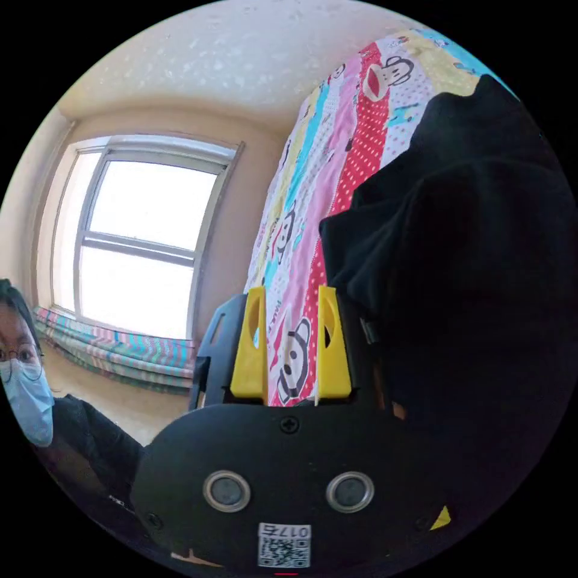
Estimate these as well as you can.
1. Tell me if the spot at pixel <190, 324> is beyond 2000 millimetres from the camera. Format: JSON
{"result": false}
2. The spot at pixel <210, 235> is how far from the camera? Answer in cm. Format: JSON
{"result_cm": 102.2}
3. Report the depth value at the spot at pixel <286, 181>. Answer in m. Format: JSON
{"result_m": 0.538}
